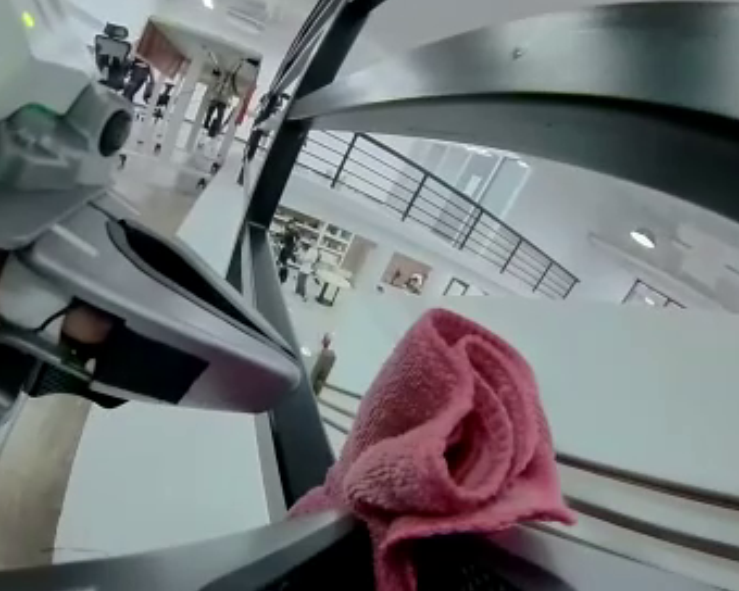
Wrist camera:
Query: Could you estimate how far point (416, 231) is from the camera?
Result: 4.66 m
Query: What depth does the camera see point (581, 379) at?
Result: 1.19 m
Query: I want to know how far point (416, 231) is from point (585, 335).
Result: 3.60 m
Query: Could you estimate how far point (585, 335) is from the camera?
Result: 1.24 m
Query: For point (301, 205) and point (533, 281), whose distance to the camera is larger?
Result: point (533, 281)
